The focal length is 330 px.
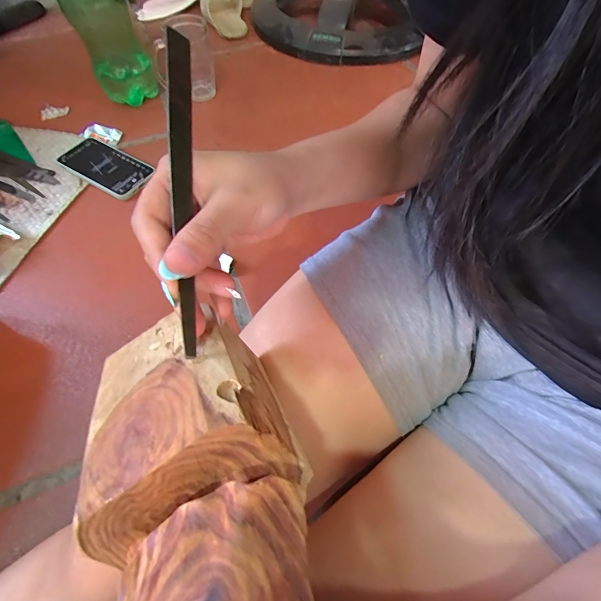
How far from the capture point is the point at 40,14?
102.2cm

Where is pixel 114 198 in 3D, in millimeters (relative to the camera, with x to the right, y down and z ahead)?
(-292, -161, 527)

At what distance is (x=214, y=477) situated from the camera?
13.8cm

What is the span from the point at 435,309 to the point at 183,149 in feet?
0.676

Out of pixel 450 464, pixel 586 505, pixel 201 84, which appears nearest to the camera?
pixel 586 505

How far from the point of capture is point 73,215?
51.7 centimetres

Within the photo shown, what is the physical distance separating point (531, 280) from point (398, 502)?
0.529 feet

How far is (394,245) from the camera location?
28.2cm

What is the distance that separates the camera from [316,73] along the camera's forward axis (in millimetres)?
743

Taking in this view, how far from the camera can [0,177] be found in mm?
542

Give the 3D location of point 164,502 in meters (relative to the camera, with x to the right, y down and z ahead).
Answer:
(-0.055, 0.082, 0.136)

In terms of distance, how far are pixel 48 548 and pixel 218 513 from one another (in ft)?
0.736

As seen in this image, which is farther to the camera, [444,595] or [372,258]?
[372,258]

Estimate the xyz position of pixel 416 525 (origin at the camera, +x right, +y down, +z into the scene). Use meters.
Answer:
(0.063, 0.123, 0.183)

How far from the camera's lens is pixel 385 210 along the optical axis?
1.060 feet

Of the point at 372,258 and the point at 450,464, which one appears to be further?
the point at 372,258

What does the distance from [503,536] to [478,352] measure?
123mm

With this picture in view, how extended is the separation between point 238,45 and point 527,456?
96.0 cm

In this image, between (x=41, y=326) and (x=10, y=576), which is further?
(x=41, y=326)

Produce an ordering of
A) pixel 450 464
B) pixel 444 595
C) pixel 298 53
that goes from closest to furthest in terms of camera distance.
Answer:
1. pixel 444 595
2. pixel 450 464
3. pixel 298 53

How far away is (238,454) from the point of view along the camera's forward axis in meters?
0.139

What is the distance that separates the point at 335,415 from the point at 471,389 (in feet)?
0.383

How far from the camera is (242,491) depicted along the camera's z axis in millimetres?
121
